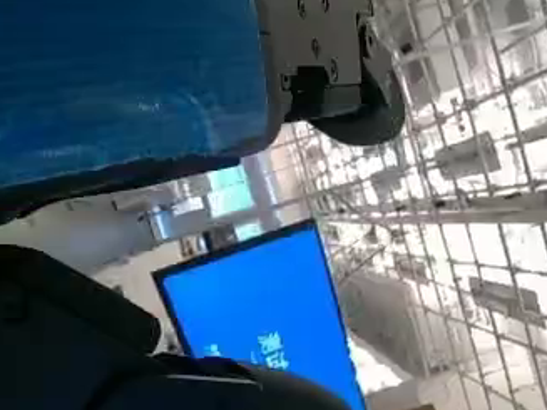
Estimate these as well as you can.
Prompt: Give me the direct distance from point 293,266 to point 311,300.
1: 0.2 feet
2: 0.1 feet
3: 0.3 feet
Response: 3

Prompt: Find the distance between point 193,273 and the camera.
1: 2.8 feet
2: 4.6 feet
3: 7.7 feet
Response: 2

Prompt: Does point 265,328 sit beyond the 3 feet mark from the camera?
1: No
2: Yes
Response: 2

Prompt: Is the camera more than 3 feet away from point 293,266?
1: Yes
2: No
Response: 1

Prompt: What is the direct line distance between point 291,312 and point 193,273?
1: 0.8 feet
2: 1.6 feet
Response: 1

Prompt: Where along the depth axis is point 311,300, counting from the camera?
1: 4.9 feet
2: 2.3 feet
3: 3.4 feet
Response: 1

Prompt: At what distance from the camera does point 291,312 appear?
1: 4.8 feet
2: 0.7 feet
3: 2.6 feet
4: 1.4 feet
Response: 1

